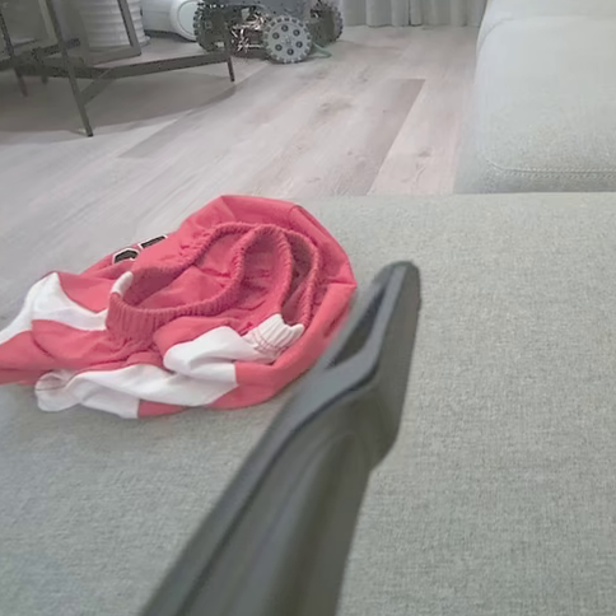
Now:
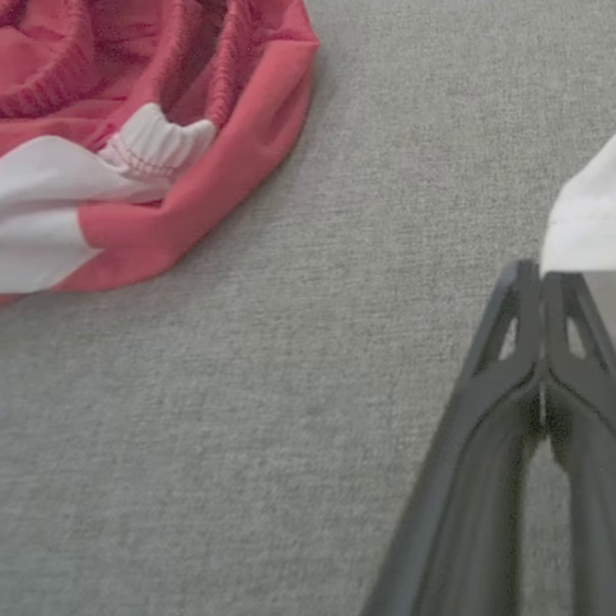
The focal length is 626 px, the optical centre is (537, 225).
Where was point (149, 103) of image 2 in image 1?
[276, 314]
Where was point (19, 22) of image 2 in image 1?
[199, 264]
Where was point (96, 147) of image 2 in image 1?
[241, 333]
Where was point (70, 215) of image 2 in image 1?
[230, 366]
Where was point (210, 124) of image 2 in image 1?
[302, 326]
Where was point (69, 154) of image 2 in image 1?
[233, 336]
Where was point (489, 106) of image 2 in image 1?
[446, 326]
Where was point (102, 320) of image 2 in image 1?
[230, 423]
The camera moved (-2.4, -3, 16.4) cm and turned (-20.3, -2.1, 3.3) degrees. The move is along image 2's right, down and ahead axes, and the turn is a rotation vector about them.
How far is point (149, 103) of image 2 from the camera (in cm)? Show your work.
In image 1: (276, 314)
Lens distortion: too large to triangulate
Depth ≈ 15.6 cm
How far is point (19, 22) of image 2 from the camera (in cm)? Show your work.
In image 1: (199, 264)
Lens distortion: too large to triangulate
Depth ≈ 18.5 cm
